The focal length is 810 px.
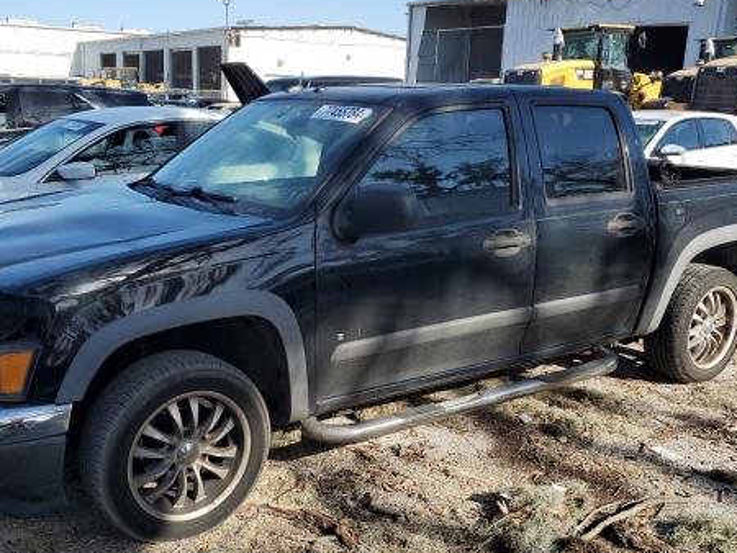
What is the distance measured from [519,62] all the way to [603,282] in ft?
100

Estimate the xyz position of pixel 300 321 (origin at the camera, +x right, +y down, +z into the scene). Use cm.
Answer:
(-28, 19, 337)

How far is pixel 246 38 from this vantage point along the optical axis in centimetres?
4566

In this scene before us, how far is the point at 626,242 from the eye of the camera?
14.9 ft

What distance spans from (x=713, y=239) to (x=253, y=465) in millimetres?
3221

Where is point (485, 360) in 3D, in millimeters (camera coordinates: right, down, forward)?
(586, 426, 4111)

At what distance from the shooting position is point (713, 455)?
4328 mm

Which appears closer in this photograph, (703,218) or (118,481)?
(118,481)

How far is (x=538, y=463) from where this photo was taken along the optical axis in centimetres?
411

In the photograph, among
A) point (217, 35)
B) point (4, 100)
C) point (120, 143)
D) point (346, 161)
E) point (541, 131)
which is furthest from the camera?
point (217, 35)

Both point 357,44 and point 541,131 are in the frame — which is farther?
point 357,44

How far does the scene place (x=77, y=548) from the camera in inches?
125

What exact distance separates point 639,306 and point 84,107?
6.57 meters

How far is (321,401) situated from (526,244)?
1299 mm

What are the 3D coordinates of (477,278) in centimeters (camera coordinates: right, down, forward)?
(51, 1, 389)

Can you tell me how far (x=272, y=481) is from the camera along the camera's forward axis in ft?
12.4

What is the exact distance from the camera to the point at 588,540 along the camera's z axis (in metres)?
3.39

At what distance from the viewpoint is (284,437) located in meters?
4.26

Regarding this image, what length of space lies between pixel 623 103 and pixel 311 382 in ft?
8.20

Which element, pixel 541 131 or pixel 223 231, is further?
pixel 541 131

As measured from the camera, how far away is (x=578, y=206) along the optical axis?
430cm

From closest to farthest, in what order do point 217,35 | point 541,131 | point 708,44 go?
1. point 541,131
2. point 708,44
3. point 217,35

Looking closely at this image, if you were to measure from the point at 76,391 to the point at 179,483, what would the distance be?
62 cm
